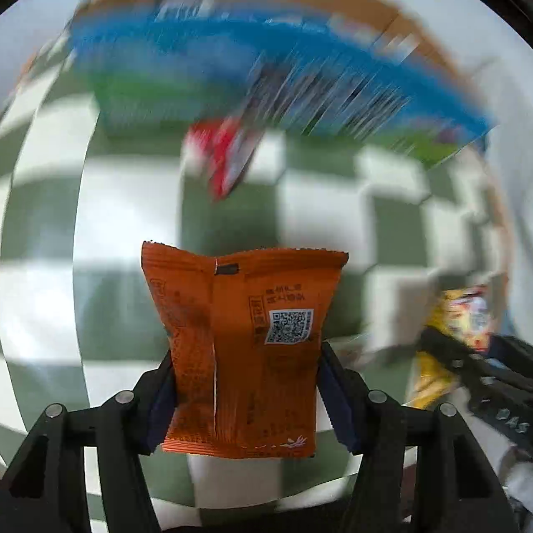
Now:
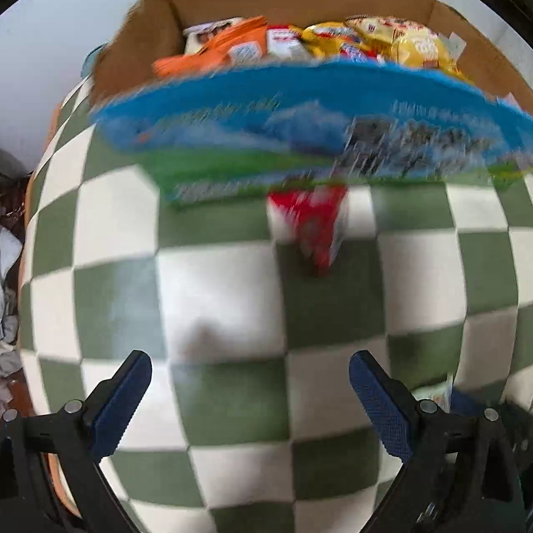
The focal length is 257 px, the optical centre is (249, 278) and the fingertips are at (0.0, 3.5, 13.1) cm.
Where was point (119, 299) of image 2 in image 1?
[44, 211]
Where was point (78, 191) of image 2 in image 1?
[33, 117]
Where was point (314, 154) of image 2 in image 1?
[226, 86]
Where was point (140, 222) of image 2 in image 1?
[77, 145]
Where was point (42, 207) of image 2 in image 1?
out of view
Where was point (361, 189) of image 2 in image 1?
[276, 134]
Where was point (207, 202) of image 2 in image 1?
[134, 131]
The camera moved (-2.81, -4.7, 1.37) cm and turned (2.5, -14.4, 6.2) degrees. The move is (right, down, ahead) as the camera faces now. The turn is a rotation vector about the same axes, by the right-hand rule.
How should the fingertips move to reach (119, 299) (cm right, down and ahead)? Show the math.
Match in image 1: (44, 211)
Lens distortion: too large to triangulate
Depth ≈ 17.2 cm
Right of the camera ≈ -9.6 cm
Down from the camera ≈ 1.5 cm
Offset = (right, down, depth) − fingertips = (-9.6, 1.5, 17.2) − (0.0, 3.5, 13.1) = (-9.6, -2.0, 4.1) cm
Between the fingers? no
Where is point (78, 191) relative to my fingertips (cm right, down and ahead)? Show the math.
Match in image 1: (33, 117)
Lens distortion: too large to triangulate
Depth ≈ 18.2 cm
Right of the camera ≈ -15.3 cm
Down from the camera ≈ -7.8 cm
Offset = (right, down, depth) − fingertips = (-15.3, -7.8, 18.2) − (0.0, 3.5, 13.1) = (-15.3, -11.3, 5.1) cm
Between the fingers? no
